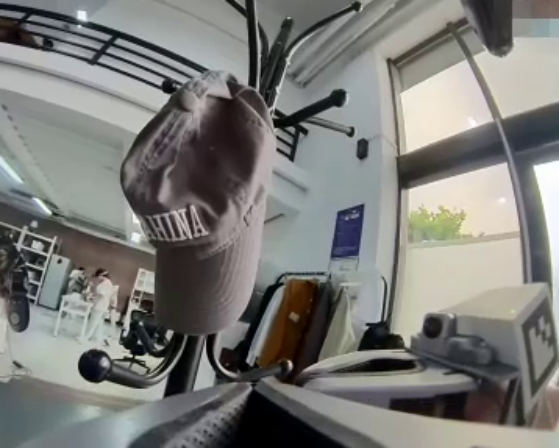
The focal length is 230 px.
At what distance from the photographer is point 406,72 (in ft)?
8.92

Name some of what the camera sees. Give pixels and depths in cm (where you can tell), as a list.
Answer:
- mauve baseball cap (200, 225): 18.7 cm
- black coat rack (252, 25)

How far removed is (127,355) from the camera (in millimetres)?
3216

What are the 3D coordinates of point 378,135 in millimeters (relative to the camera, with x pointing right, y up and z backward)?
(916, 834, -2132)

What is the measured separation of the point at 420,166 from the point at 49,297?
7617mm

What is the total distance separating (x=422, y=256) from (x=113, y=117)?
2.80m

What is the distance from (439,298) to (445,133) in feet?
5.01

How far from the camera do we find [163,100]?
1.96 metres

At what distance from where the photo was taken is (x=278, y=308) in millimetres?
1509

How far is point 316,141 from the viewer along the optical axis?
2.99 meters

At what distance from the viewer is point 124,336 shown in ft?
9.41

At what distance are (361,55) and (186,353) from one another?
382.6cm

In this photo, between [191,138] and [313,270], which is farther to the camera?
[313,270]

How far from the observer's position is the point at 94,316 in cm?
330.8

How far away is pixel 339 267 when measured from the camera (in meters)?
1.88

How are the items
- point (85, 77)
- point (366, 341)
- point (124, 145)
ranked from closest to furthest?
point (366, 341) → point (85, 77) → point (124, 145)

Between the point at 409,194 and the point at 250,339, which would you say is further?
the point at 409,194

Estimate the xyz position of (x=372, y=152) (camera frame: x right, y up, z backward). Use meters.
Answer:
(0.839, 0.659, -2.111)
